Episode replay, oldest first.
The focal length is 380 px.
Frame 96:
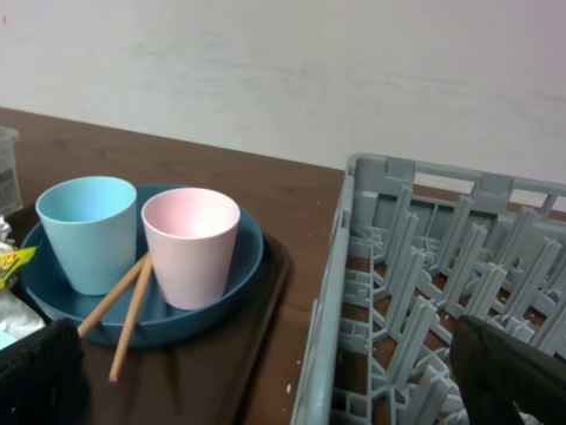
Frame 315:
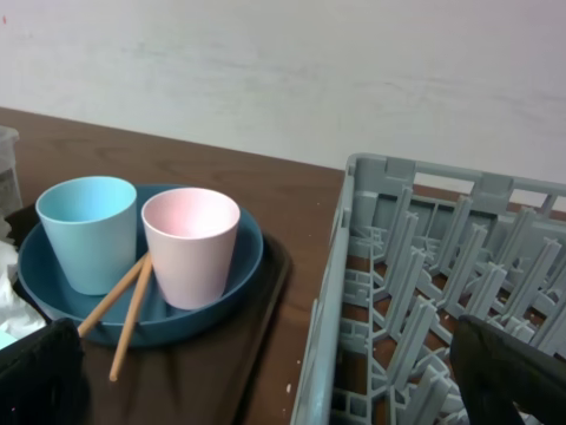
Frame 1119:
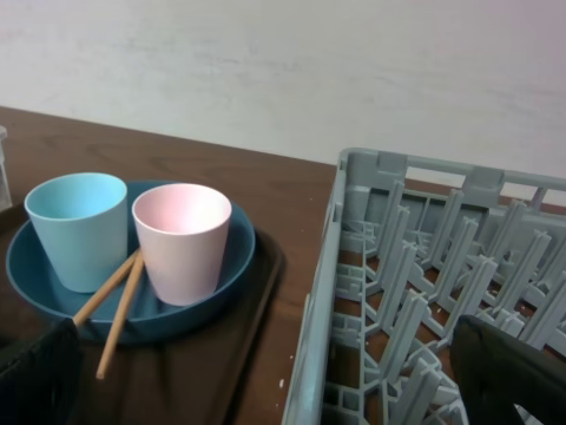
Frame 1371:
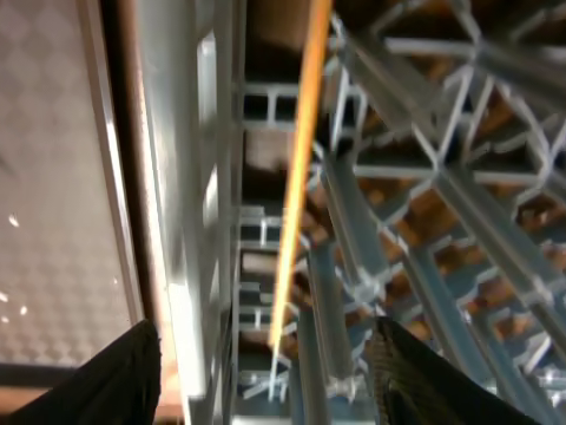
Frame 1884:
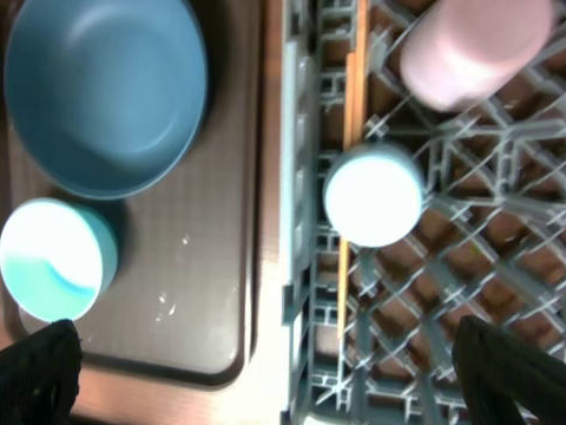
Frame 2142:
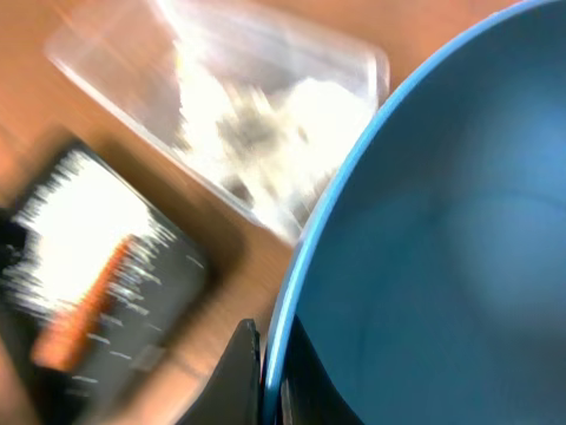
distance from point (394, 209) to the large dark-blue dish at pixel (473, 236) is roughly 1.3 in
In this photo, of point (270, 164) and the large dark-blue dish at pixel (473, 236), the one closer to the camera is the large dark-blue dish at pixel (473, 236).
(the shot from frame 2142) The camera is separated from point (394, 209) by 4.8 in.
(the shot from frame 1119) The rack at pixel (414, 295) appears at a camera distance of 9.0 in.
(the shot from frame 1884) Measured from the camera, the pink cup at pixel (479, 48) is 8.4 in away.
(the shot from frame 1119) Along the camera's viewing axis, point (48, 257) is 11.4 in out.
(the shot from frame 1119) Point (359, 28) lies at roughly 20.1 in from the camera.
